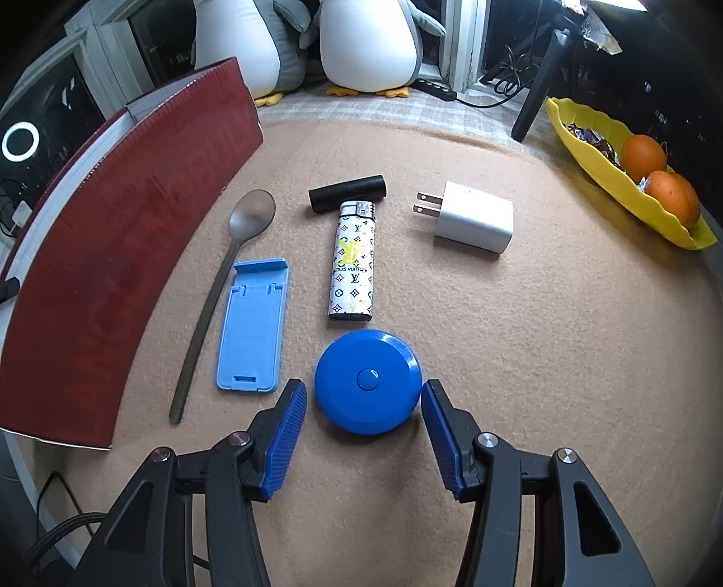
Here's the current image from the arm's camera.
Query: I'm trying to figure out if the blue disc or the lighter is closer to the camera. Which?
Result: blue disc
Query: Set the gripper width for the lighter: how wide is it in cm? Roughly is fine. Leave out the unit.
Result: 2
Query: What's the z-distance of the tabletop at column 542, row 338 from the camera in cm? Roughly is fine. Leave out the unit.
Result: 14
